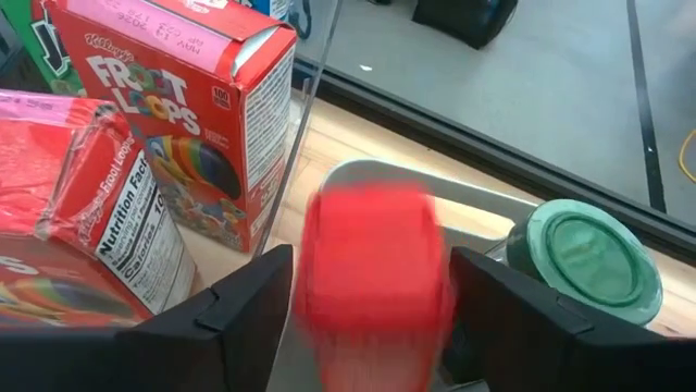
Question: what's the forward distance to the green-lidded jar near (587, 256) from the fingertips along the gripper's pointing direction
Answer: 0.6 cm

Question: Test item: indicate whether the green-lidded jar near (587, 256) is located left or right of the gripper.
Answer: right

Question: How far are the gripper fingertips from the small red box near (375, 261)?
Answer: 0.6 cm

